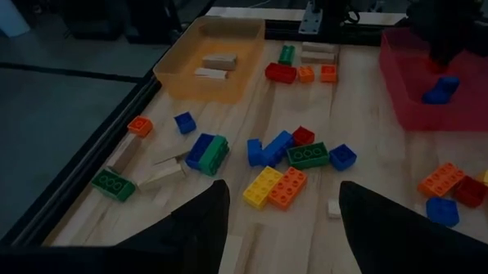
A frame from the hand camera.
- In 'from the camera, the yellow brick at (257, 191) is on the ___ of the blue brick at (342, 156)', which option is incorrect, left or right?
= right
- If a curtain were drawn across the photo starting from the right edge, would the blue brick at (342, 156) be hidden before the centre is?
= yes
